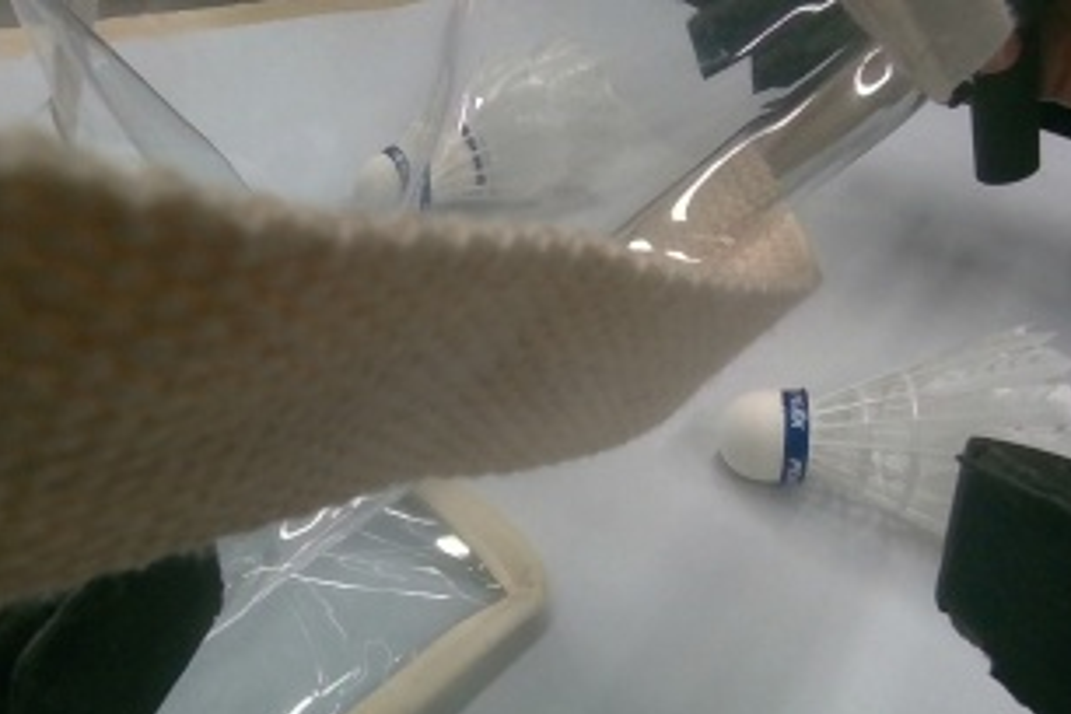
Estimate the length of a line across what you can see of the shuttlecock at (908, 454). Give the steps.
True size ≈ 4.1 cm
Opposite edges: (889, 374), (926, 527)
Size in the image = sqrt((926 - 889)^2 + (527 - 374)^2) = 157 px
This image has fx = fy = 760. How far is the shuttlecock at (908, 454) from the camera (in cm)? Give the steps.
Depth = focal length * true size / size in the image = 760 * 4.1 / 157 = 19.8 cm
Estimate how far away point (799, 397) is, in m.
0.20
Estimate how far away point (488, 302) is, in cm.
4.6
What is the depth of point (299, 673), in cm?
15.4
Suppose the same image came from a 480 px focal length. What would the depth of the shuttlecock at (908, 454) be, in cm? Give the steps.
Depth = focal length * true size / size in the image = 480 * 4.1 / 157 = 12.5 cm
